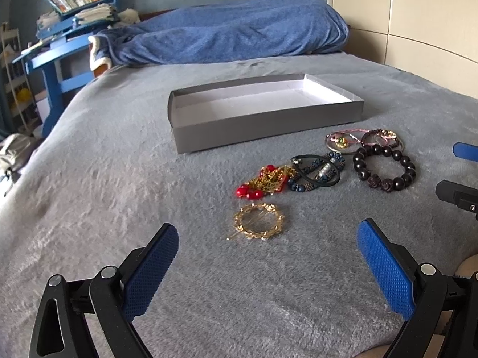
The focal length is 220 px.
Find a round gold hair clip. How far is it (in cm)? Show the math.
Location: (265, 207)
Endpoints: (234, 221), (282, 221)
Span in pixels = 282 - 234 = 48 px
Real span ~ 3.9 cm
Depth = focal length * real span / span in pixels = 220 * 3.9 / 48 = 17.9 cm
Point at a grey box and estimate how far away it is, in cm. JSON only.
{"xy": [255, 101], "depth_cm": 41.3}
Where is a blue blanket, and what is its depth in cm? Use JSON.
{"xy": [277, 24], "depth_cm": 104.5}
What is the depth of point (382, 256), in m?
0.079
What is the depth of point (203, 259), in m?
0.145
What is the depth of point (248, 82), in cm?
43.4
